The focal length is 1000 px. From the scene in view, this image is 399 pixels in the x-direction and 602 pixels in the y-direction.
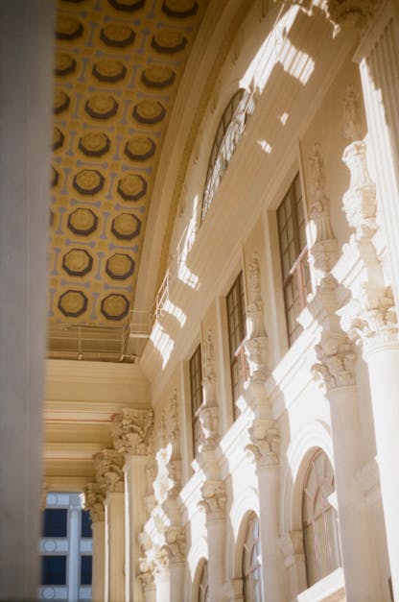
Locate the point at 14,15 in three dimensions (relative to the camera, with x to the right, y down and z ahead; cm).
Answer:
(-64, -99, 350)

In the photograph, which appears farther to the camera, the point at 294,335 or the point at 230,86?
the point at 230,86

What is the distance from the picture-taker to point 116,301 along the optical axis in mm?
22297

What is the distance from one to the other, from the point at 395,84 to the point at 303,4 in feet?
10.5

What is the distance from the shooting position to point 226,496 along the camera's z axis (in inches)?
596

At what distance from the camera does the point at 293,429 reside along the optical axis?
12617mm

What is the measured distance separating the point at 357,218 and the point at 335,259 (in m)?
1.06

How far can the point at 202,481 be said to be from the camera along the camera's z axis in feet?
52.5

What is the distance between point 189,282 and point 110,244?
4.94 metres

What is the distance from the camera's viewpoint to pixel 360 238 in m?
10.2

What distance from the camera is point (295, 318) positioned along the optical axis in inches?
512

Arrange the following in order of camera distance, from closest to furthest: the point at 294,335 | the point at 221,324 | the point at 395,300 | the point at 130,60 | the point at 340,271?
1. the point at 395,300
2. the point at 340,271
3. the point at 294,335
4. the point at 221,324
5. the point at 130,60

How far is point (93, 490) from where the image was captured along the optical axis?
24.9 m

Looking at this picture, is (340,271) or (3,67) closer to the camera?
(3,67)

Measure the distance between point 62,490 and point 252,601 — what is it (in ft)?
38.3

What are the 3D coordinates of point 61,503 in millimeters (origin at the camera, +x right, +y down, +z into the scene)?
(-4957, 7289, 36125)

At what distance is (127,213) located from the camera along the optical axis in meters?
21.4

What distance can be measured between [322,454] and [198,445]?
5.37 meters

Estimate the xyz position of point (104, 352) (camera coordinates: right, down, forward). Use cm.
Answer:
(-208, 113, 2189)

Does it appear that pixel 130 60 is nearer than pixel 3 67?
No

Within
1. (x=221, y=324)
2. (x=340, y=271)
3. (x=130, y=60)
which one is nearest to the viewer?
(x=340, y=271)

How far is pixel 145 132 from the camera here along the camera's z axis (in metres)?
20.1

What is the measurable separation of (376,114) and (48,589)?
28.9 meters
